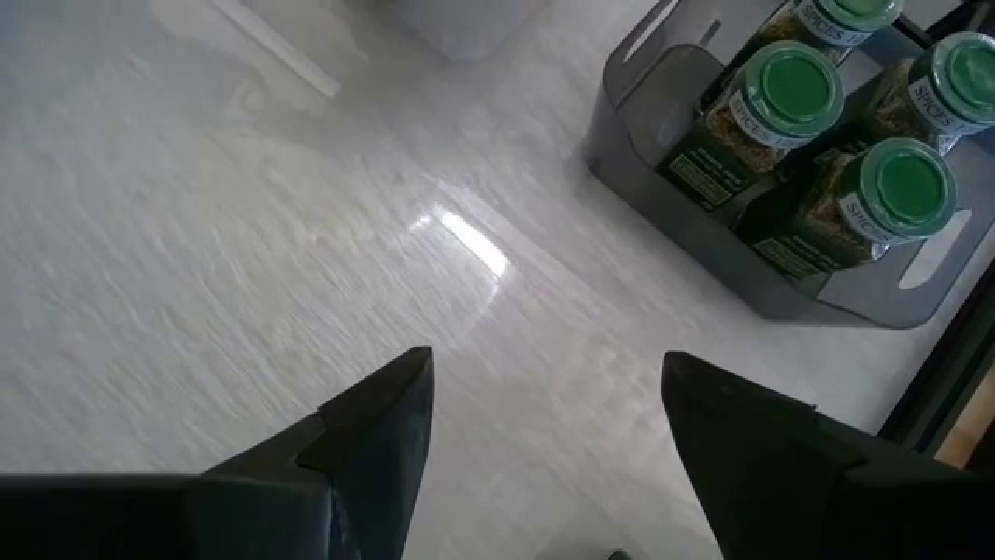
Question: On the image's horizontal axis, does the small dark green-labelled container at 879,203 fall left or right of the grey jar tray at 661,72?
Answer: right

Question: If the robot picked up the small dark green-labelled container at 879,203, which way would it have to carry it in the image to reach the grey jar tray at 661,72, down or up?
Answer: up

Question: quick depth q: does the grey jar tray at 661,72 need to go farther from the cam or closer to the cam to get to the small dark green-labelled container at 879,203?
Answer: closer

